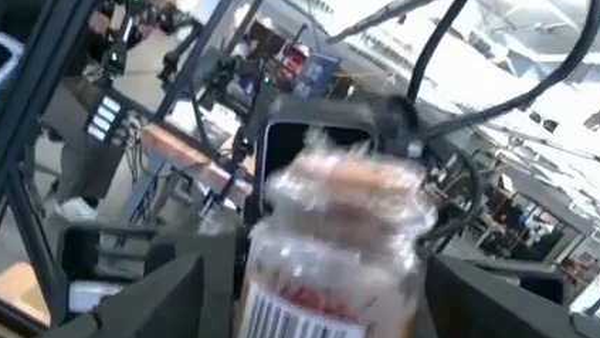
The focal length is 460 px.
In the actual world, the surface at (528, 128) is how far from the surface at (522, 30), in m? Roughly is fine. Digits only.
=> 1.0
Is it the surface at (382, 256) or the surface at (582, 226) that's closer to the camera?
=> surface at (382, 256)
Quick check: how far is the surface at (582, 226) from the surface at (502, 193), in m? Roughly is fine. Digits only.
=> 0.9
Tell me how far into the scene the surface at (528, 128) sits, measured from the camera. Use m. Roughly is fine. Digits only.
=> 4.7
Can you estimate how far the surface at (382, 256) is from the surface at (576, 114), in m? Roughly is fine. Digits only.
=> 5.3
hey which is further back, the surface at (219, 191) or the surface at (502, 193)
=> surface at (502, 193)
